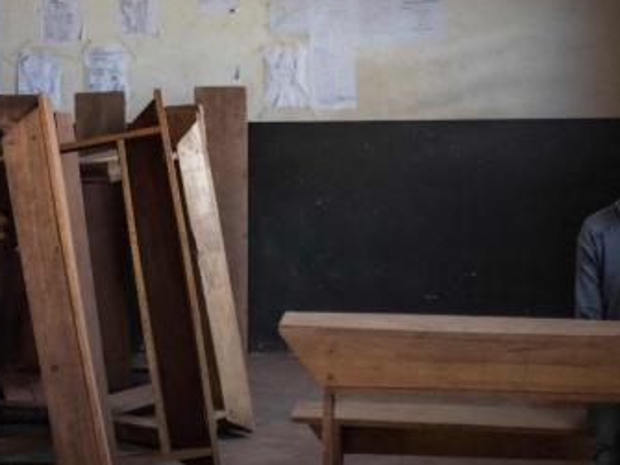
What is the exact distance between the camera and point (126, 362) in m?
7.17

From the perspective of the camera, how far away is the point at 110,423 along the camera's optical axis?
5532mm

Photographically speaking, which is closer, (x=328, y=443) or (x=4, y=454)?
(x=328, y=443)

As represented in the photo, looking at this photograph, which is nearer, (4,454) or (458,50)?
(4,454)

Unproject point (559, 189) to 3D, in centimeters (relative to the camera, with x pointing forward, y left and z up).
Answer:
(833, -131, 22)

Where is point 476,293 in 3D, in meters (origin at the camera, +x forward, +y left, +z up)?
(8.42, -0.89, -0.33)

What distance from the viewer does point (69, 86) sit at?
857 cm

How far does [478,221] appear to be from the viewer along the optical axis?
8.41m

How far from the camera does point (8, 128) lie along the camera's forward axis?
530cm

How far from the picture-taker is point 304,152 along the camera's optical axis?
849 cm

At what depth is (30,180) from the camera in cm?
517

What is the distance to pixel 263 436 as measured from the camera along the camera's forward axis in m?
6.76

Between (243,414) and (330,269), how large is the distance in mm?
1960

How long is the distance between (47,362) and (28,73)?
366cm

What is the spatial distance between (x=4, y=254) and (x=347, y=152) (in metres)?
2.14

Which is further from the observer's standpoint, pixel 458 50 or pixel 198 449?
pixel 458 50

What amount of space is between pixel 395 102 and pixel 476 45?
517mm

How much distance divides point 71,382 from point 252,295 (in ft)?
11.4

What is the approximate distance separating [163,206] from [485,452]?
1.73 m

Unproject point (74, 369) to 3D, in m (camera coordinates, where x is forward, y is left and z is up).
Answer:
(5.18, 0.79, -0.46)

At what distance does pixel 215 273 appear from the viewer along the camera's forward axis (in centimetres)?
680

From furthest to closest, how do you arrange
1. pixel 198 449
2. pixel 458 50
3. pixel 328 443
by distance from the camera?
pixel 458 50, pixel 198 449, pixel 328 443

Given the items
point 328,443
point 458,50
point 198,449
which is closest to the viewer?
point 328,443
